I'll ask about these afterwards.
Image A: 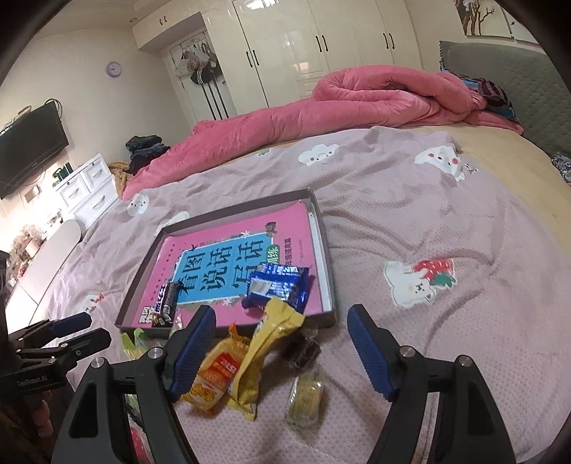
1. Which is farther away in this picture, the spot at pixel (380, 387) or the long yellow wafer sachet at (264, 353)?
long yellow wafer sachet at (264, 353)
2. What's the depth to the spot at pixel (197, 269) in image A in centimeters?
32.1
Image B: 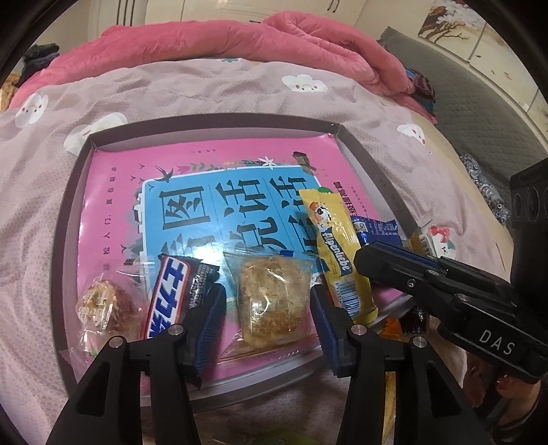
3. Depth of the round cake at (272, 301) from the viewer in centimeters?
10.7
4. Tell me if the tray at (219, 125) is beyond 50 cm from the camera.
No.
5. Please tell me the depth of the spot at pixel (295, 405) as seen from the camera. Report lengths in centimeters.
10.3
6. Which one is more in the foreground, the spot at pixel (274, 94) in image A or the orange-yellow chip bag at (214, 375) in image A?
orange-yellow chip bag at (214, 375) in image A
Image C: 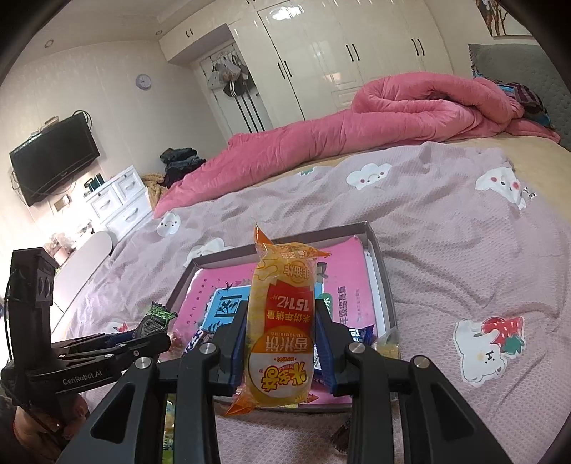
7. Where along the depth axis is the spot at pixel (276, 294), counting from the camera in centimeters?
9.9
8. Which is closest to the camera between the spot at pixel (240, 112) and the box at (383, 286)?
box at (383, 286)
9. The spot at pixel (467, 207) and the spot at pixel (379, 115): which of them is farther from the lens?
spot at pixel (379, 115)
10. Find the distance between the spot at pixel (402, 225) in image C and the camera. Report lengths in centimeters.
26.7
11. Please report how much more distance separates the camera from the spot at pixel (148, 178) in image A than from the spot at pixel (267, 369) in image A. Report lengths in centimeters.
51.0
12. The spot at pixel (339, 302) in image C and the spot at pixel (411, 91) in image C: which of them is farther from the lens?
spot at pixel (411, 91) in image C
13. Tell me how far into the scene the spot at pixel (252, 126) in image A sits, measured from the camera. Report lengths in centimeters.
68.4
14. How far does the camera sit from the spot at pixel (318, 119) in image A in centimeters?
64.2
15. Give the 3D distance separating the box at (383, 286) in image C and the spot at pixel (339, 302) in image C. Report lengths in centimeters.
5.4
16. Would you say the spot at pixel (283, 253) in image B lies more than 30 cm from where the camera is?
No.
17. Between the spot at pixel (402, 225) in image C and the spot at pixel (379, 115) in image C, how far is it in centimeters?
52.9
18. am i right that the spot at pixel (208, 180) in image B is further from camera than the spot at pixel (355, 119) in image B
No.
